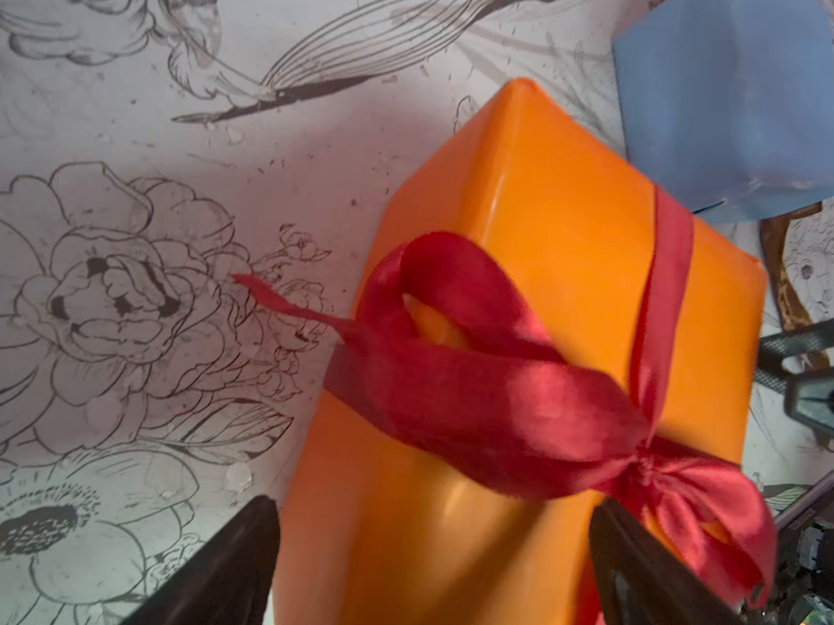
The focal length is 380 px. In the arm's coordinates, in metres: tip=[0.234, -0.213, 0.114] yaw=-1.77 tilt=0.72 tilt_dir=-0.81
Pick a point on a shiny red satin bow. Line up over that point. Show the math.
Shiny red satin bow: at (533, 424)
Going straight down, the gripper lands at: (439, 519)
Error right in the image ≈ 0.015 m
Error up in the image ≈ 0.023 m
Image right, in the arm's axes = (cos(yaw), sin(yaw)) = (cos(-1.77), sin(-1.77)) = (-0.198, -0.980)
Image up, in the arm's axes = (-sin(yaw), cos(yaw)) = (0.980, -0.198)
Move = error right * image right + error up * image up = 0.015 * (-0.198, -0.980) + 0.023 * (0.980, -0.198) = (0.020, -0.019) m
Goal = tip + move = (0.234, -0.213) + (0.020, -0.019) = (0.254, -0.232) m
Length of the move = sqrt(0.020^2 + (-0.019)^2) = 0.028 m
Lined up to begin with (within 0.02 m)? 0.028 >= 0.02, so no
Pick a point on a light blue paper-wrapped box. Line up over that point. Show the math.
Light blue paper-wrapped box: at (727, 60)
Going straight down, the gripper lands at: (439, 519)
Error right in the image ≈ 0.207 m
Error up in the image ≈ 0.199 m
Image right, in the arm's axes = (cos(yaw), sin(yaw)) = (cos(-1.77), sin(-1.77)) = (-0.198, -0.980)
Image up, in the arm's axes = (-sin(yaw), cos(yaw)) = (0.980, -0.198)
Move = error right * image right + error up * image up = 0.207 * (-0.198, -0.980) + 0.199 * (0.980, -0.198) = (0.154, -0.242) m
Goal = tip + move = (0.234, -0.213) + (0.154, -0.242) = (0.388, -0.455) m
Length of the move = sqrt(0.154^2 + (-0.242)^2) = 0.287 m
Lined up to begin with (within 0.02 m)? 0.287 >= 0.02, so no
